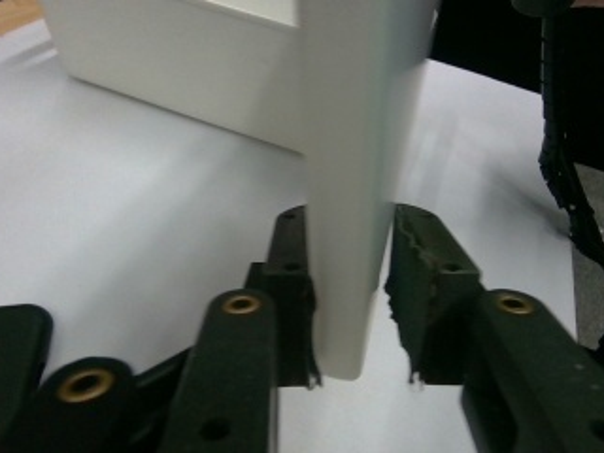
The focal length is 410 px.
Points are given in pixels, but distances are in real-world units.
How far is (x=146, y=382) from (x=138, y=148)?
0.844ft

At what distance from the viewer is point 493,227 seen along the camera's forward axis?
0.919 ft

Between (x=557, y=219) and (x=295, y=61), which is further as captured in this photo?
(x=557, y=219)

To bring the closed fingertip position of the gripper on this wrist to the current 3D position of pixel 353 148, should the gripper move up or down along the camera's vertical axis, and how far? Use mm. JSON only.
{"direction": "up", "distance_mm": 20}

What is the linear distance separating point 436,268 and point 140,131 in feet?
0.916

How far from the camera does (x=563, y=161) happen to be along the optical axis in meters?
0.265

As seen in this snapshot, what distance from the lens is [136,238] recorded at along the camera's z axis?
0.785ft

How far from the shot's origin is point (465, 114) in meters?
0.375

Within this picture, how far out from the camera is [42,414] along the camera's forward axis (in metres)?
0.054

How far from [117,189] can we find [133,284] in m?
0.075

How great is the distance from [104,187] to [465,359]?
247 millimetres

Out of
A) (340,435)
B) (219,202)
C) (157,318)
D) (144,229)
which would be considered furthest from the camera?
(219,202)

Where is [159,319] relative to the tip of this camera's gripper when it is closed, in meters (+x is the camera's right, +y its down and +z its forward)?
(-0.085, 0.039, 0.095)

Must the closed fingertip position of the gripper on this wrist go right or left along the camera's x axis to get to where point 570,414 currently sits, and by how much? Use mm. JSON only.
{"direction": "right", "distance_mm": 20}

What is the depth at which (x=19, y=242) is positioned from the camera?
0.229 meters

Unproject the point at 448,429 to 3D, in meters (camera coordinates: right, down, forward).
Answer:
(0.068, 0.094, 0.187)

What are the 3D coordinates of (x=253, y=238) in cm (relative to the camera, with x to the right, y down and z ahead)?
(-2.9, 0.7, 24.9)

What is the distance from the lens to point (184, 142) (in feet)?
0.986

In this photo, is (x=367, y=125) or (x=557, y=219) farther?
(x=557, y=219)

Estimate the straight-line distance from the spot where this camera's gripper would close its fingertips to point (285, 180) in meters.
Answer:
0.179

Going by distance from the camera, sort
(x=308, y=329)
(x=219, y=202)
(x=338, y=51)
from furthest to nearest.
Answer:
(x=219, y=202), (x=308, y=329), (x=338, y=51)

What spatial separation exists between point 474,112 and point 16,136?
37.4 centimetres

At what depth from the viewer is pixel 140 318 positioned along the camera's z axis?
0.207 meters

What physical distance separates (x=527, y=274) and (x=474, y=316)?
0.707 feet

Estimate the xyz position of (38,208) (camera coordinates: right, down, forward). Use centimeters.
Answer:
(-15.5, -1.1, 24.6)

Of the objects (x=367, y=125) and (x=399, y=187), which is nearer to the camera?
(x=367, y=125)

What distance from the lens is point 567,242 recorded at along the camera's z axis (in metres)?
0.280
